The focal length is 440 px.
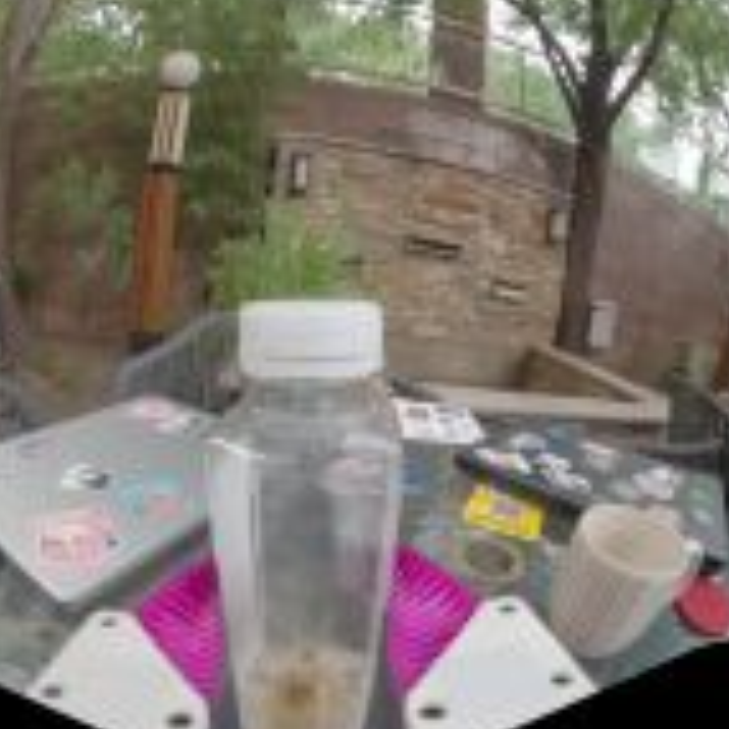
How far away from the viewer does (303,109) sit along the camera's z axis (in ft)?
9.217

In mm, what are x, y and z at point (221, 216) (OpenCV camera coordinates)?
(-889, -950, 2628)

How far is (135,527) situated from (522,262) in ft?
12.480

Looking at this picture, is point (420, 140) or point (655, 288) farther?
point (655, 288)

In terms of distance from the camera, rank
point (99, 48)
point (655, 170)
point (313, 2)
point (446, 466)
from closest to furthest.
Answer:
point (446, 466) < point (99, 48) < point (313, 2) < point (655, 170)

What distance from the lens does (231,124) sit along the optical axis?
244.0 cm

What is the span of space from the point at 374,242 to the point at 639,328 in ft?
9.881

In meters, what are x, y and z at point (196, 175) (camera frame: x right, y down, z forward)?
(-1.019, -1.190, 2.463)

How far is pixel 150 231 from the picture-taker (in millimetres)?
2195

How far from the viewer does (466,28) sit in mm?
3059

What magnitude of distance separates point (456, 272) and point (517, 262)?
59.2 centimetres

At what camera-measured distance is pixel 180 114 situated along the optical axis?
2.076m

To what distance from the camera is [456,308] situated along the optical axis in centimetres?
361.0

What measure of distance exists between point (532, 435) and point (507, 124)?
368.7 centimetres

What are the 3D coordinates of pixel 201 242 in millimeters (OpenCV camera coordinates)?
(-1146, -884, 2949)

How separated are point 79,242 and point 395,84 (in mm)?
2722

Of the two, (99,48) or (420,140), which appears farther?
(420,140)

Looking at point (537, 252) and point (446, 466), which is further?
point (537, 252)

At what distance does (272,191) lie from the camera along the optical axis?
311.8 centimetres

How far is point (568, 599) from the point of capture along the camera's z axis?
25.2cm

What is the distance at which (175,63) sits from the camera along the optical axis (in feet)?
6.353

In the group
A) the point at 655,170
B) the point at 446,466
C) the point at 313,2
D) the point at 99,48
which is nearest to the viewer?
the point at 446,466

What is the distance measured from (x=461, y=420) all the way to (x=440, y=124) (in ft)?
10.919
